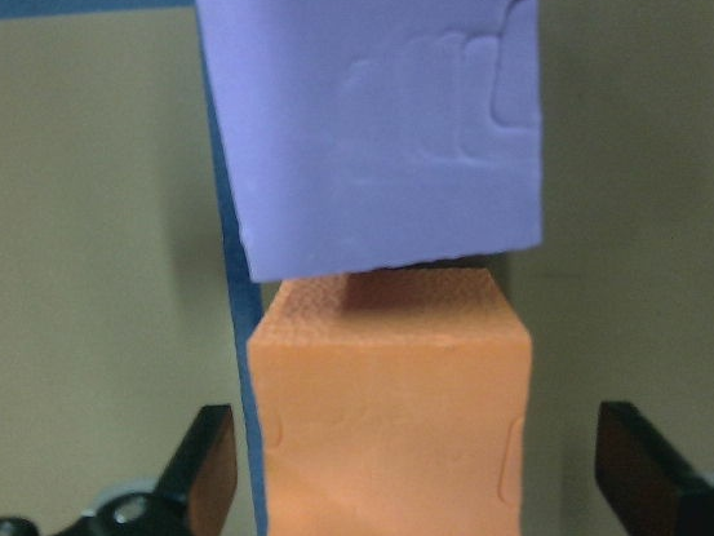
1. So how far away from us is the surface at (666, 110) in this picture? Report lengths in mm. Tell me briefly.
It's about 165 mm away.
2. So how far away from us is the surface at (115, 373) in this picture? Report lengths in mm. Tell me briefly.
It's about 194 mm away.
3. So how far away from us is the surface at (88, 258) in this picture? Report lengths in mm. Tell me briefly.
It's about 184 mm away.
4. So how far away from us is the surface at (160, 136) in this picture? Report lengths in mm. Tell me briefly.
It's about 174 mm away.
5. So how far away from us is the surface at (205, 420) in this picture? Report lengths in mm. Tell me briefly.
It's about 133 mm away.
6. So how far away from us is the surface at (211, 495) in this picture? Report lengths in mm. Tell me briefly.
It's about 123 mm away.
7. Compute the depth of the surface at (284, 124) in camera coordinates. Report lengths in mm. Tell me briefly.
It's roughly 109 mm from the lens.
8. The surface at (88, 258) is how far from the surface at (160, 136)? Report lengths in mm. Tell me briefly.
44 mm or so.
